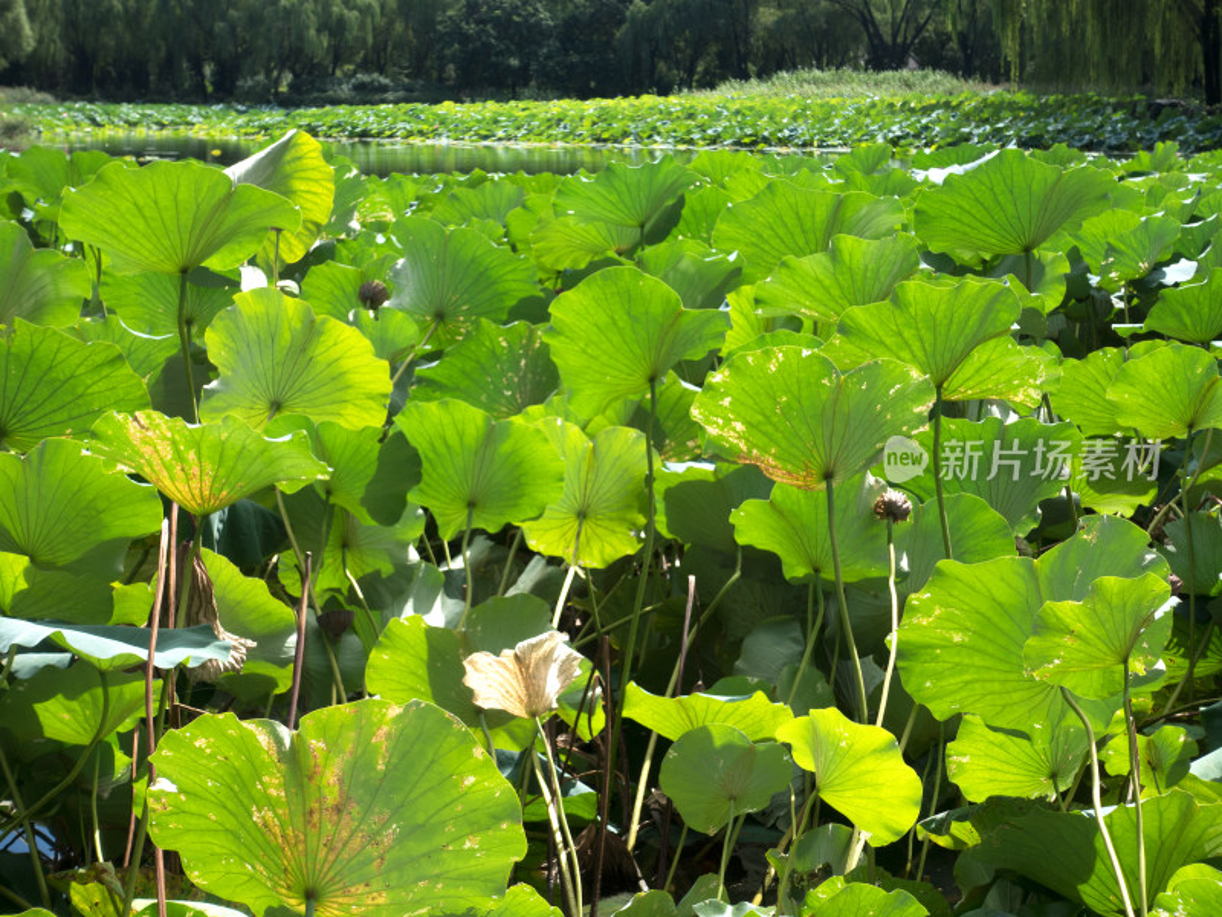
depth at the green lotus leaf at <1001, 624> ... 8.5 ft
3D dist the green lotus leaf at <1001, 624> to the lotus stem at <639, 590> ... 2.0 ft
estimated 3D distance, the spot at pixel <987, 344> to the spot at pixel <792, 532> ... 1.6 ft
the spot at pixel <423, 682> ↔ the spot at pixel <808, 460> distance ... 2.5 ft
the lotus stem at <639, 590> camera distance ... 9.4 ft
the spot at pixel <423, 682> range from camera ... 8.9 ft
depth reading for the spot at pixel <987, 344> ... 10.0 ft
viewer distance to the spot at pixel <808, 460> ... 9.5 ft
